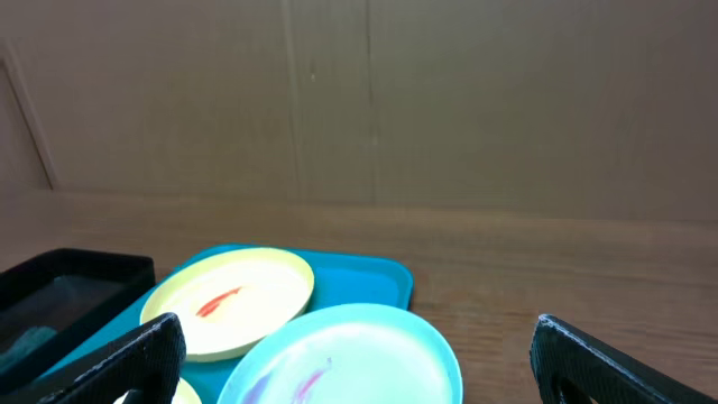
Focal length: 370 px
Operator: The cardboard wall near 370,101 and the spot at 589,358: which of them is farther from the lens?
Robot: the cardboard wall near 370,101
Operator: The spot at 47,183 and the blue plate near 349,358: which of them is farther from the lens?
Robot: the spot at 47,183
Operator: The spot at 315,19 and the spot at 511,16: which of them is farther from the lens?
Robot: the spot at 315,19
Operator: The spot at 555,253 and the spot at 420,200: which of them is farther from the lens?
Robot: the spot at 420,200
Operator: What's the depth to the spot at 408,23?
Robot: 53.6 cm
Operator: Say how far the cardboard wall near 370,101 is from the spot at 315,19.
Robot: 15.4 cm
Operator: Estimate the real-world distance between the spot at 47,183 and the blue plate near 349,358.
Robot: 98.5 cm
